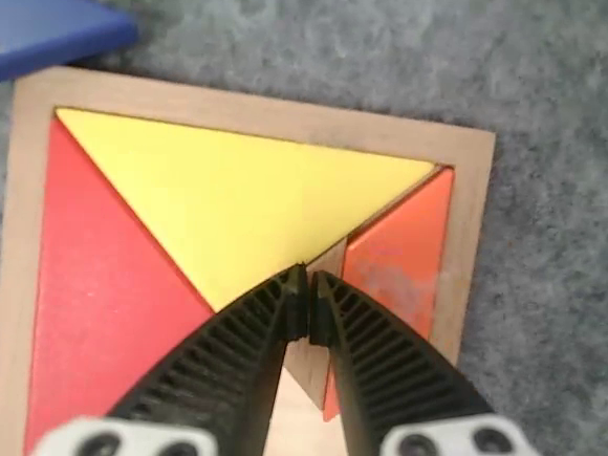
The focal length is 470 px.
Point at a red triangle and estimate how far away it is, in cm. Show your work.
Pixel: (95, 300)
Opposite edges: (37, 286), (203, 299)
Apparent span = sqrt((203 - 37)**2 + (299 - 286)**2) = 167 px
Physical span ~ 4.2 cm
Distance from the camera = focal length * physical span / apparent span = 470 * 4.2 / 167 = 11.8 cm
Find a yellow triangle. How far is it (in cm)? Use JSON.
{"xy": [253, 199], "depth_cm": 12.5}
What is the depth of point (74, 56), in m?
0.116
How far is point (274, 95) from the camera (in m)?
0.126
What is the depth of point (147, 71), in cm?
12.4
